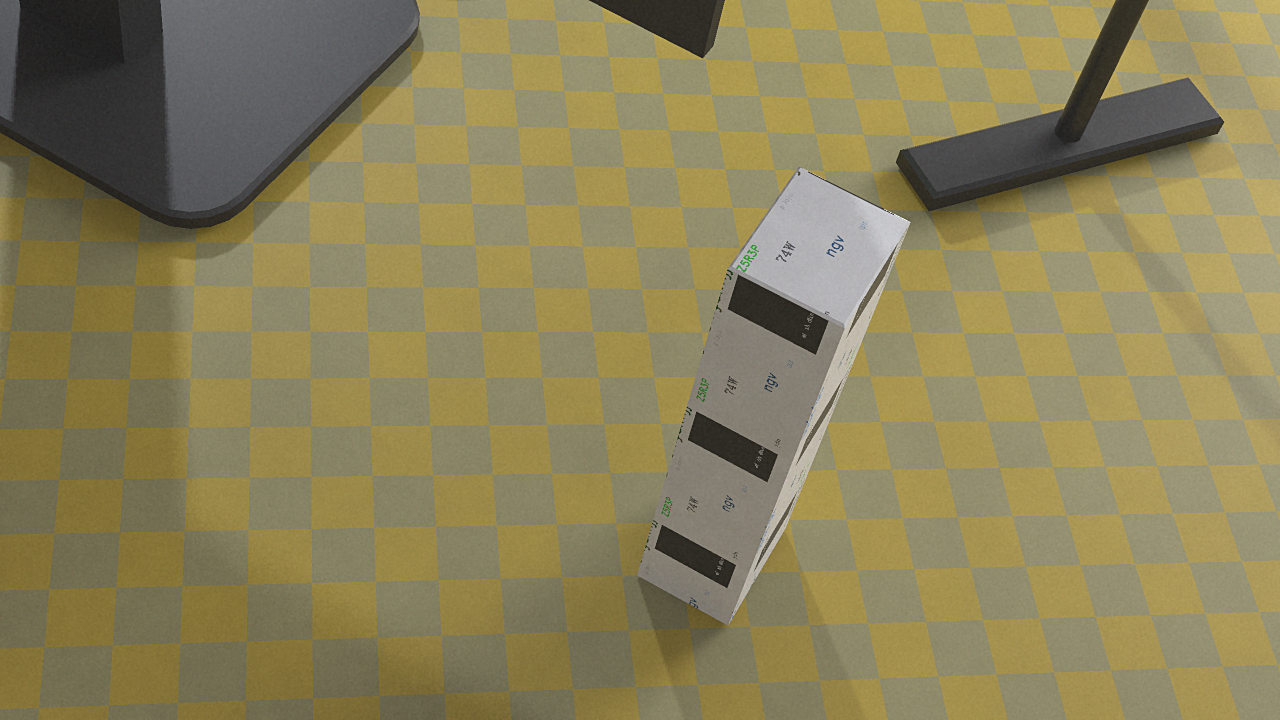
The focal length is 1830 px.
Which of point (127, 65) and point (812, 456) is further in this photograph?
point (127, 65)

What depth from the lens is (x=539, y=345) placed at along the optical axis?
725mm

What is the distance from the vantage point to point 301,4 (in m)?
0.803

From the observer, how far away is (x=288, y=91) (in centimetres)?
77.2

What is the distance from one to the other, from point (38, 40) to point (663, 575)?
0.352 metres

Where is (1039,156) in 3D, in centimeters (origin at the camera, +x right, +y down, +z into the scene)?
(17.7, -9.0, 81.3)

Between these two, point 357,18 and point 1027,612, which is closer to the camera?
point 1027,612

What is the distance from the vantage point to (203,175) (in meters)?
0.737

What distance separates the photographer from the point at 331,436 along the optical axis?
685mm

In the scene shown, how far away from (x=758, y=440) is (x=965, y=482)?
0.167m

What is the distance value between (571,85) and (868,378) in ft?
0.632

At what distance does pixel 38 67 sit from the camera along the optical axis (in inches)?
29.87

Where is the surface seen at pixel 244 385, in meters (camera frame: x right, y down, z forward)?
(-0.149, 0.010, 0.692)

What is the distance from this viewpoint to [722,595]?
0.649 meters

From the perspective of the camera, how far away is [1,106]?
0.743m

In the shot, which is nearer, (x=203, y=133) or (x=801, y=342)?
(x=801, y=342)

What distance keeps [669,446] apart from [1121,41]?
263mm
